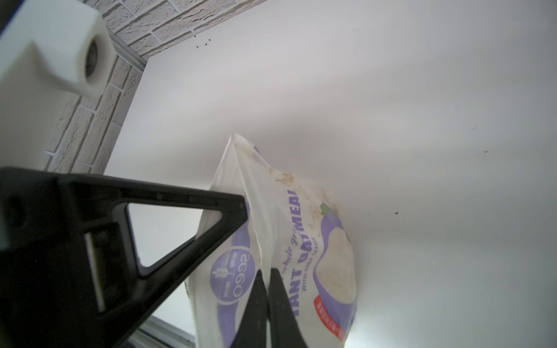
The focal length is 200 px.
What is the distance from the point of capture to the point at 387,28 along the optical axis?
1.110 ft

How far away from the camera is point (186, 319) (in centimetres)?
32.6

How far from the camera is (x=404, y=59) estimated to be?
1.001ft

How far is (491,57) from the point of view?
254 mm

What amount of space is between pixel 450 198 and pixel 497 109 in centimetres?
11.7

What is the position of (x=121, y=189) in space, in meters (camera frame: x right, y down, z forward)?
(-0.066, 0.007, 0.086)

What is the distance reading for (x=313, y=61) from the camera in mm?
389

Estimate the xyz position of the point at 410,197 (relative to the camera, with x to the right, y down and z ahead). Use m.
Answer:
(0.172, 0.029, 0.242)

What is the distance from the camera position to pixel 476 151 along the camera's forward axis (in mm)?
228

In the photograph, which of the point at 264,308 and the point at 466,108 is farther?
the point at 466,108

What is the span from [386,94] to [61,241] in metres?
0.366

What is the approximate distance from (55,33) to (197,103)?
0.471 metres

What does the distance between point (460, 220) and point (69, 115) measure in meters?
0.907

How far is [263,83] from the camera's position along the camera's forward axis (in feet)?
1.417

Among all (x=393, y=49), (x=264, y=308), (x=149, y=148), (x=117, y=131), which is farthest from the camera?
(x=117, y=131)

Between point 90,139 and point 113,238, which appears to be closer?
point 113,238

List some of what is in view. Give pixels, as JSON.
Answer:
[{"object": "pouch", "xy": [301, 241]}]

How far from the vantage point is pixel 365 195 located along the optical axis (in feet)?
0.868
